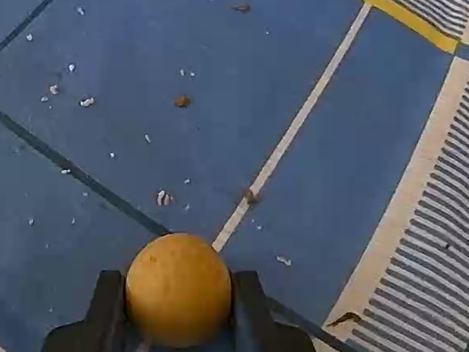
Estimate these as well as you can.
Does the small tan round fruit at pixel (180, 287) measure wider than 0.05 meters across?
No.

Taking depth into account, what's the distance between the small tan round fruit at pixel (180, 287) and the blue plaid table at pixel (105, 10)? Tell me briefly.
Just about 0.100 meters.

